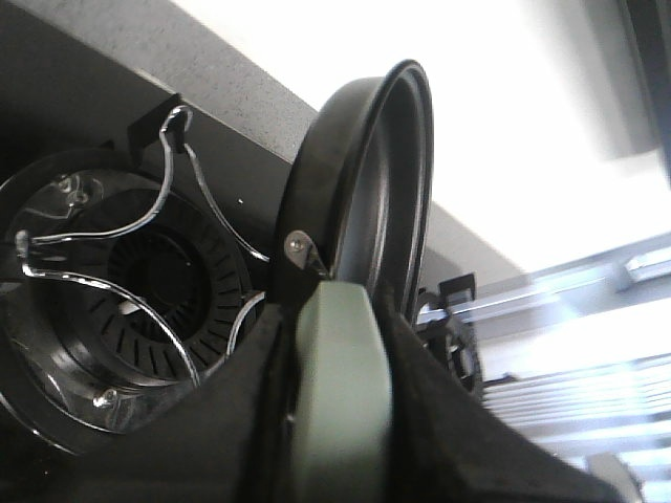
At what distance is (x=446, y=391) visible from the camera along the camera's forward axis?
0.08m

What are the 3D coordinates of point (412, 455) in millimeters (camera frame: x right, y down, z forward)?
(11, 32, 73)

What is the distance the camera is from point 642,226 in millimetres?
966

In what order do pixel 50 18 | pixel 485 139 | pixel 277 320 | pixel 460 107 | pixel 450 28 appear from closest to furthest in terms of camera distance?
pixel 277 320, pixel 50 18, pixel 450 28, pixel 460 107, pixel 485 139

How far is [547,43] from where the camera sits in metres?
0.52

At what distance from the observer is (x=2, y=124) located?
0.934 ft

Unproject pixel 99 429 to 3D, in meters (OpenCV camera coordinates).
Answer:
(-0.120, 0.102, 0.262)

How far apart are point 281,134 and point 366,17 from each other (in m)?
0.14

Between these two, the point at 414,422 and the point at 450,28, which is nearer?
the point at 414,422

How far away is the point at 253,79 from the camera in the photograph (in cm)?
52.2

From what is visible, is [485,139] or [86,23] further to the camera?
[485,139]

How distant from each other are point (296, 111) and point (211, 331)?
334 millimetres

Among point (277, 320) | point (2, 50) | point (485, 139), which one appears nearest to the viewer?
point (277, 320)

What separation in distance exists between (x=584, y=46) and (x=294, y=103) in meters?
0.30

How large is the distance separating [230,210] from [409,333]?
0.34 m

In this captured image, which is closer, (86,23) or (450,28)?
(86,23)

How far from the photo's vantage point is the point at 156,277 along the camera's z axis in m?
0.29

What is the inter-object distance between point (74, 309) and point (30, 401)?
0.05m

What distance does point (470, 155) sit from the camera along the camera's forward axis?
0.69 meters

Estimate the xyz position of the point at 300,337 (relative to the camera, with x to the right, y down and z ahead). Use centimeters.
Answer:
(-0.7, 2.2, 10.5)

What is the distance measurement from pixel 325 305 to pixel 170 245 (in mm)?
224

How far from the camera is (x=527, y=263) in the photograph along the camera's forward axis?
3.552 feet

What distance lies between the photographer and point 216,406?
0.239ft
